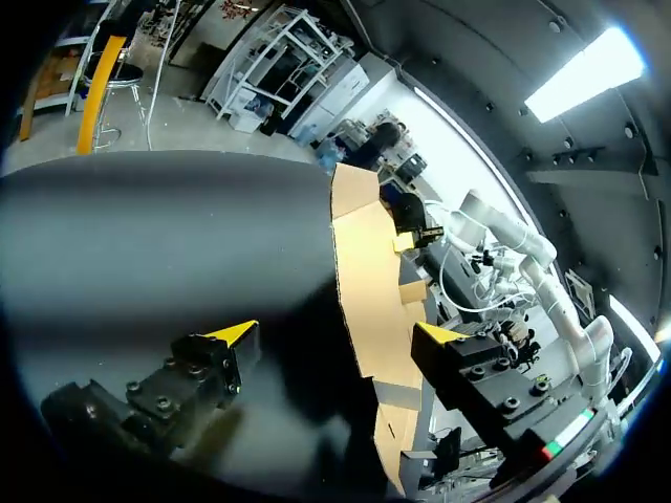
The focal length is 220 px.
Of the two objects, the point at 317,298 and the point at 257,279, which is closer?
the point at 257,279

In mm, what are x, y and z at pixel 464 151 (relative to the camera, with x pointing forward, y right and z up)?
(3899, 2758, 2045)

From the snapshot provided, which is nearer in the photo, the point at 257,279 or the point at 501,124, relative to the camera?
the point at 257,279

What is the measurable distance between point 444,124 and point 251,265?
16.945 feet

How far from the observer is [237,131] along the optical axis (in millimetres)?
2387

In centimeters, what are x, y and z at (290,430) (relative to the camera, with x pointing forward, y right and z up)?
(15.9, -4.6, -18.3)

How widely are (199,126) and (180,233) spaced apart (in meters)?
2.466

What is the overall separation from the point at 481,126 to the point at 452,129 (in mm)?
729

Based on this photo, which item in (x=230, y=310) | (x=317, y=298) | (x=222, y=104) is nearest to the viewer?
(x=230, y=310)

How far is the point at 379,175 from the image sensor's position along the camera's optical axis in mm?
4321

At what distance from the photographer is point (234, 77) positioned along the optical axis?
2.018 meters

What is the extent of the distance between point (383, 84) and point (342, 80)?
134.5 cm

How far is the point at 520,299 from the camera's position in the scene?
131.6 centimetres

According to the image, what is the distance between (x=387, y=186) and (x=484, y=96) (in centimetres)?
283.8

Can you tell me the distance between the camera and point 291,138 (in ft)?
12.164

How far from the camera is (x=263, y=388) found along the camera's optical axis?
0.584 feet

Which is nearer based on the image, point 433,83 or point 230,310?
point 230,310

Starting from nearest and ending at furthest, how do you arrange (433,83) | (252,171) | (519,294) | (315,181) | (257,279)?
(257,279), (252,171), (315,181), (519,294), (433,83)

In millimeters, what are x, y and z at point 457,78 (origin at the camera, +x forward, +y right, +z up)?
(2973, 2406, 3362)

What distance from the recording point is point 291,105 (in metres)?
2.986

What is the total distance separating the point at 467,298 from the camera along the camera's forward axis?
1276 millimetres

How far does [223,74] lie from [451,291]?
11.714ft

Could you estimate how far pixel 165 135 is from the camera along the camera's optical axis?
134.2 centimetres
